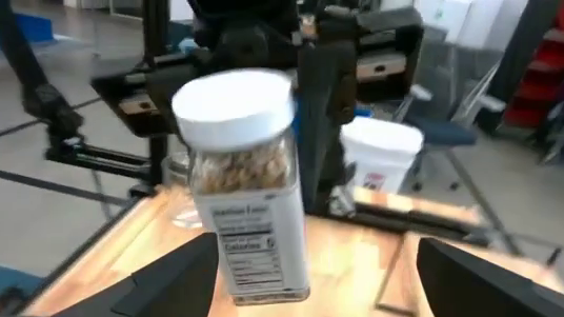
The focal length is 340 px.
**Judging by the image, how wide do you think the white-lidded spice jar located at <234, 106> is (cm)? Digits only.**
4.0

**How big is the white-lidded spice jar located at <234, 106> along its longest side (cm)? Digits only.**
10.6

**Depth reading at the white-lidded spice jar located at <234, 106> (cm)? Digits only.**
11.6

